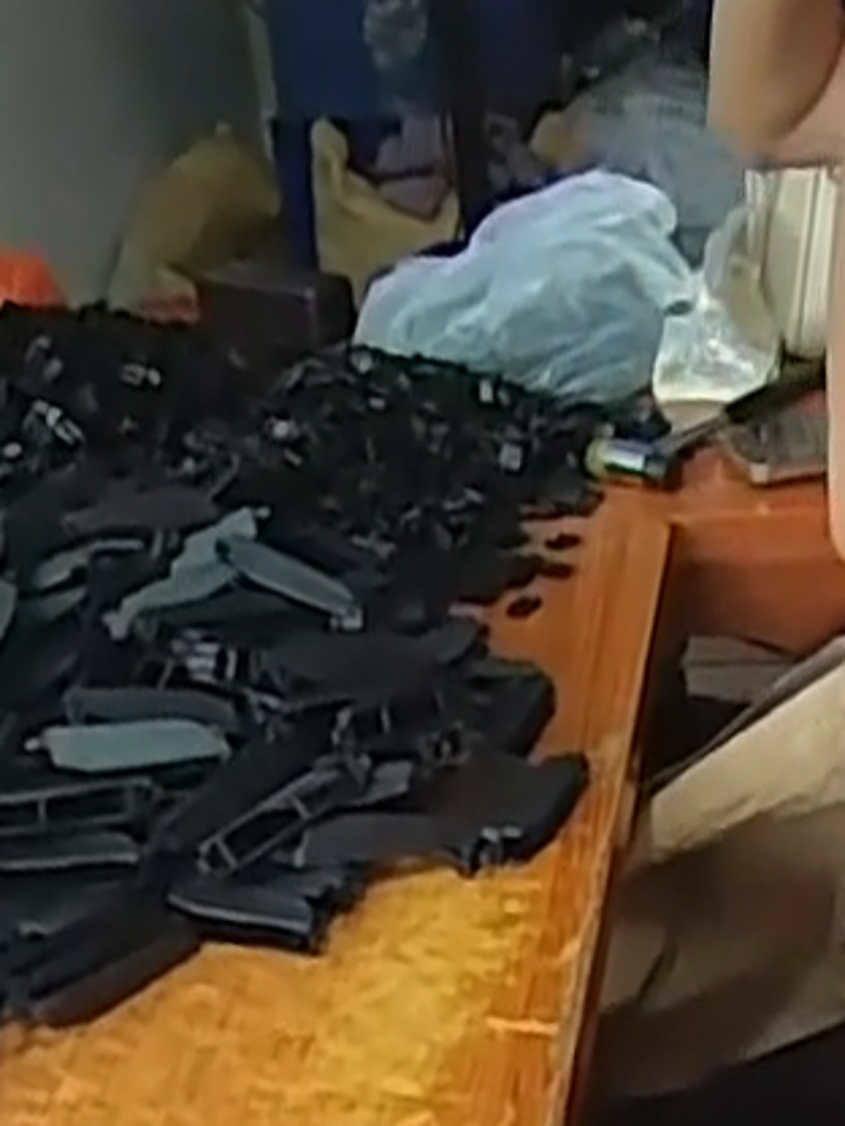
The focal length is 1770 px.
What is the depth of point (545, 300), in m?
1.217
